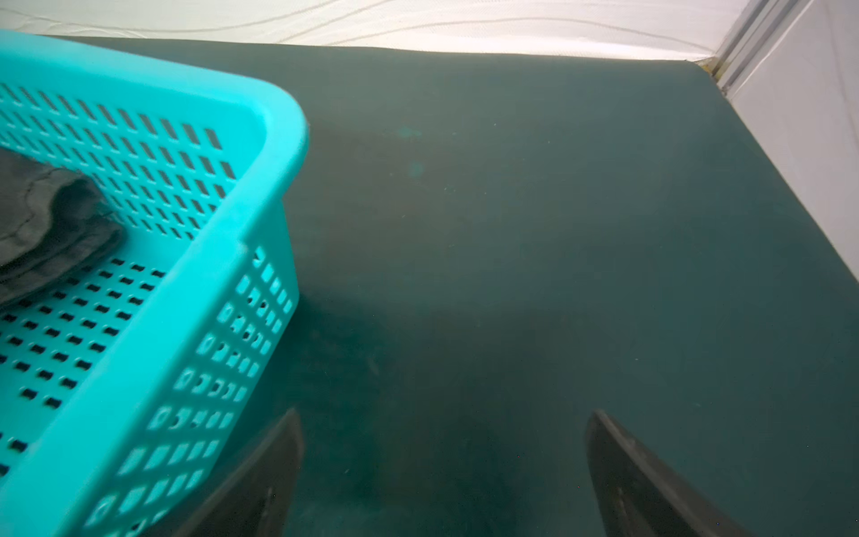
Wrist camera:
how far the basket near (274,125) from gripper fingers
12.0 cm
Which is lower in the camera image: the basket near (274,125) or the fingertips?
the fingertips
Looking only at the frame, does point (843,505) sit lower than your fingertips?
yes
